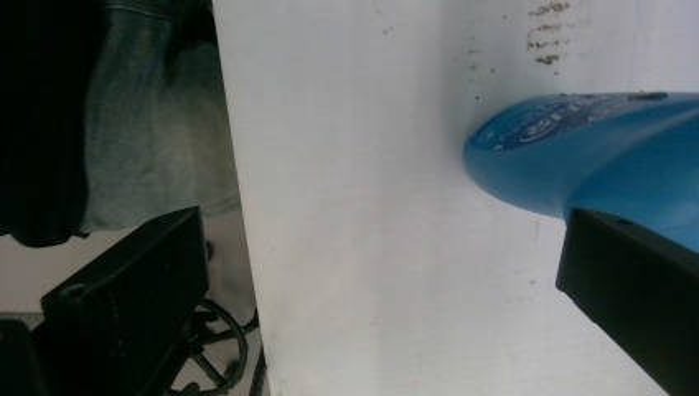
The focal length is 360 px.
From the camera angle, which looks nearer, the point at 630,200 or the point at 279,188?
the point at 630,200

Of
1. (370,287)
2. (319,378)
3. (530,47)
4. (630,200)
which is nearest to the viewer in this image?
(630,200)

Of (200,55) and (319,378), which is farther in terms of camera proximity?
(200,55)

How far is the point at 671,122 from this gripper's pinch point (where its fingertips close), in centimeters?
11.7

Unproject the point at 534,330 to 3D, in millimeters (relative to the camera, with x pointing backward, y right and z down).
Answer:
(-313, 164, 117)

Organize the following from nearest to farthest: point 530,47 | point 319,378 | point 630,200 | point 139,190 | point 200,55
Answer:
1. point 630,200
2. point 530,47
3. point 319,378
4. point 139,190
5. point 200,55

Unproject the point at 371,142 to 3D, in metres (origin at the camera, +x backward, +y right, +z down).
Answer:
(-0.275, 0.018, -0.042)

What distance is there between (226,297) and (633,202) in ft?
3.416

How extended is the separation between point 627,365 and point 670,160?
29.0 centimetres

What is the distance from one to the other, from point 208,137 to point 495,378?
1.185ft

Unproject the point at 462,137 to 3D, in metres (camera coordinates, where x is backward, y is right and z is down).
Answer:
(-0.274, 0.087, -0.046)

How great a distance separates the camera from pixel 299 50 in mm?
259

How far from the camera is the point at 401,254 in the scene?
29.7 centimetres

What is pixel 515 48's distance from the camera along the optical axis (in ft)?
0.847

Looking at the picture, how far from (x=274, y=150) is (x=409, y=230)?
0.409 ft

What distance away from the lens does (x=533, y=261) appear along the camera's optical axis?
29.8 cm

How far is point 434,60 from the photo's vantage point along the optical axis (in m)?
0.261

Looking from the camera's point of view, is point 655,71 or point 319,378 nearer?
point 655,71

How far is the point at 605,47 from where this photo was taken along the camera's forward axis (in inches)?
10.14

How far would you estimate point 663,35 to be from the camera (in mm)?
255

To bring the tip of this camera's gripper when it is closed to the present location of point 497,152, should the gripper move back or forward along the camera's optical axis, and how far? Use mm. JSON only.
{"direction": "forward", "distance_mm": 108}

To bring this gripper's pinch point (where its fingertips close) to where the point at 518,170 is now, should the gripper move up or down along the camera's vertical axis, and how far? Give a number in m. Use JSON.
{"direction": "up", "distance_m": 0.021}

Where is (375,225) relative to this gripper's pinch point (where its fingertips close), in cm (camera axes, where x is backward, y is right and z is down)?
(-17.9, 1.2, 1.6)

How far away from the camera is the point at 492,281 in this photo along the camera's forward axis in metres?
0.303

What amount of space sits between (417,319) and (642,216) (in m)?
0.223

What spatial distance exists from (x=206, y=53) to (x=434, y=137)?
11.29 inches

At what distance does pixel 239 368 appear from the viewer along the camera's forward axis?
970mm
